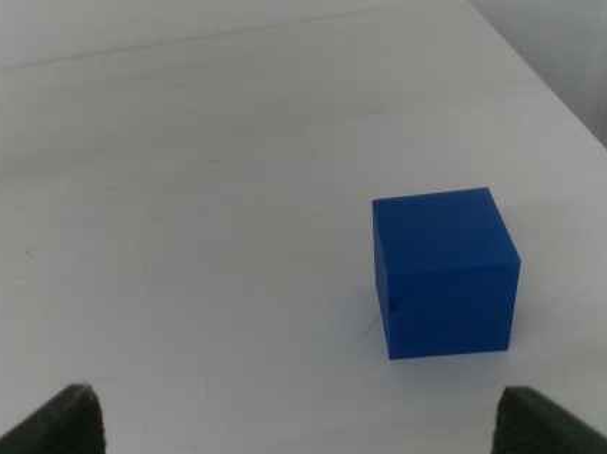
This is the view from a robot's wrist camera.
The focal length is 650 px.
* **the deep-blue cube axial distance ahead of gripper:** 0.130 meters
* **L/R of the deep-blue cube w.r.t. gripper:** Right
